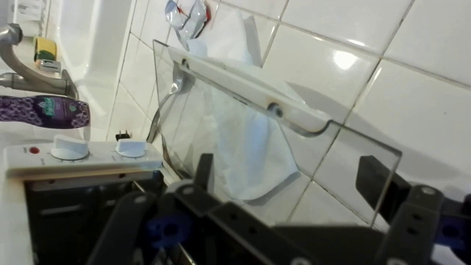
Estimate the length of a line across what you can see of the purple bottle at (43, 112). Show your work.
Actual size: about 8.7 cm
Edges: (43, 127), (45, 95)
Size in pixels = sqrt((45 - 43)^2 + (127 - 95)^2) = 32 px
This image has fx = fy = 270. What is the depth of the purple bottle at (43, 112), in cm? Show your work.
Distance from the camera = focal length * actual size / size in pixels = 270 * 8.7 / 32 = 73.4 cm
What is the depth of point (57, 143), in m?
0.31
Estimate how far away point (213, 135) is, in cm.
33.7
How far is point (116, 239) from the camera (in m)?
0.09
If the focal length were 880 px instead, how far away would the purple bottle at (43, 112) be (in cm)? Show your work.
Distance from the camera = focal length * actual size / size in pixels = 880 * 8.7 / 32 = 239.2 cm
